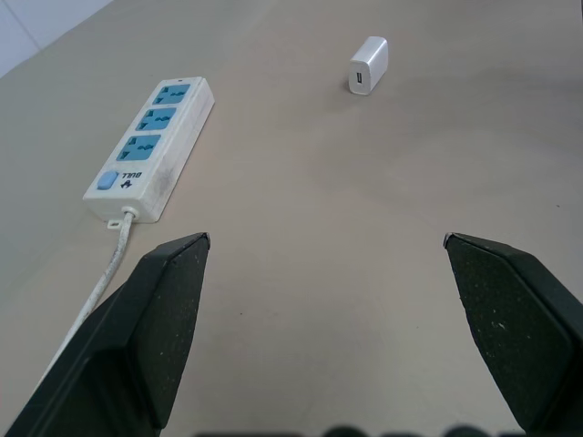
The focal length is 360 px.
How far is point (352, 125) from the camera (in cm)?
32.3
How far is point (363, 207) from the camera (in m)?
0.266
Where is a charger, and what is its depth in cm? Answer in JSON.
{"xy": [368, 66], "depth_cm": 32.6}
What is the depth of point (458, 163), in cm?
27.6
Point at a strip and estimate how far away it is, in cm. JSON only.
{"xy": [152, 147], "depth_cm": 30.3}
